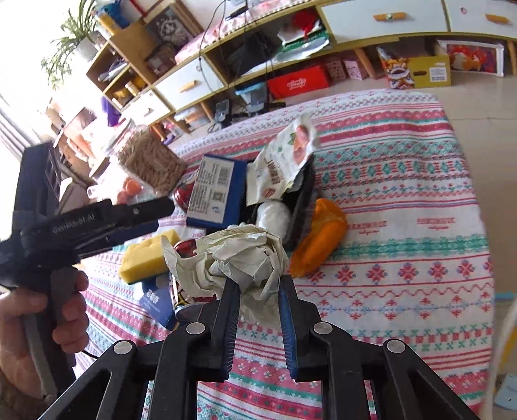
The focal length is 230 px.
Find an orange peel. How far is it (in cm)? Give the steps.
Location: (320, 239)
Endpoints: (304, 276), (337, 204)
Size in the image = sqrt((337 - 304)^2 + (276 - 204)^2) = 79 px
True size ≈ 7.3 cm
Distance from the camera = focal length * true size / size in the image = 230 * 7.3 / 79 = 21.3 cm
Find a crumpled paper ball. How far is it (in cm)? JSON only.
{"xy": [239, 255], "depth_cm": 11.2}
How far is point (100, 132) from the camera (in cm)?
122.7
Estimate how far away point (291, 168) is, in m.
0.230
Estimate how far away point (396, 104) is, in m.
0.250
